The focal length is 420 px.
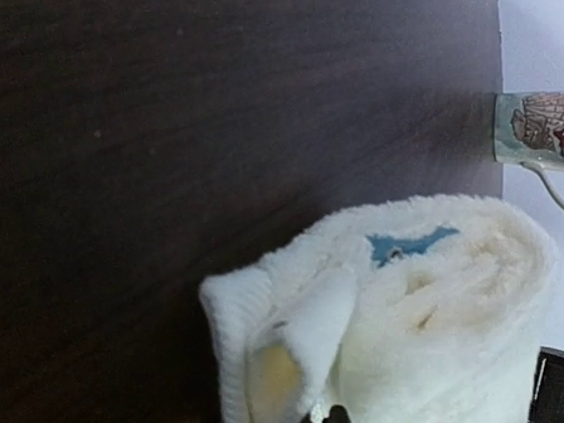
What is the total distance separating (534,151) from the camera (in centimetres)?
35.9

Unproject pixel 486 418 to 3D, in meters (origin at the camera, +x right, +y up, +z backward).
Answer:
(0.054, -0.056, -0.095)

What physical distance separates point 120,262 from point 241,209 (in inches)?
1.16

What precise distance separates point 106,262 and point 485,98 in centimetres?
34.7

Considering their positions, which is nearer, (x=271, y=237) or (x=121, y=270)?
(x=121, y=270)

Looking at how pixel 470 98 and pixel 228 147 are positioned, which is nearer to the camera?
pixel 228 147

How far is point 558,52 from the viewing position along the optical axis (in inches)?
16.80

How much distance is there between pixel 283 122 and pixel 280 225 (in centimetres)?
2.3

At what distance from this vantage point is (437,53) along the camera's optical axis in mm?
192

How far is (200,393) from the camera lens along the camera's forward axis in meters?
0.079

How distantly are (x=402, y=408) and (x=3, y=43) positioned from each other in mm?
103

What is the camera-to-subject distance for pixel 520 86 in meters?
0.472

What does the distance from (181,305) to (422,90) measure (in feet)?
0.478

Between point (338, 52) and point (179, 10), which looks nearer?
point (179, 10)

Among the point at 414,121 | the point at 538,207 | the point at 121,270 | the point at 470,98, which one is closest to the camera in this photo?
the point at 121,270

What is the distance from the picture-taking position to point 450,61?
0.215 m

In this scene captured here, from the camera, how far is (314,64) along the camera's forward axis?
4.01 inches

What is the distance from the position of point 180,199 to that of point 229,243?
1.6cm

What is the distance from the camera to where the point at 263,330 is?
0.254ft

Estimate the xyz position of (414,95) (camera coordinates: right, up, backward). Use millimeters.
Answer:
(55, 49, -167)

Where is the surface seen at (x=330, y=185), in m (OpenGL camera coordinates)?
(0.013, 0.007, -0.115)

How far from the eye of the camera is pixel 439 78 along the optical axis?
7.84 inches

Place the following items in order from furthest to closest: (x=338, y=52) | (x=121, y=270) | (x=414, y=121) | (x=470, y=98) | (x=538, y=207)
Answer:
(x=538, y=207) > (x=470, y=98) > (x=414, y=121) > (x=338, y=52) > (x=121, y=270)
